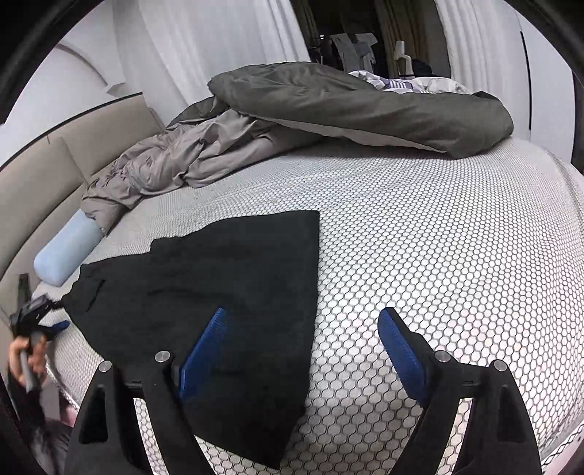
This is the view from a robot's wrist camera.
- point column 367, row 126 depth from viewpoint: 43 centimeters
- camera range to point column 342, row 95: 42 centimeters
- distance from camera to point column 309, row 101: 45 centimeters
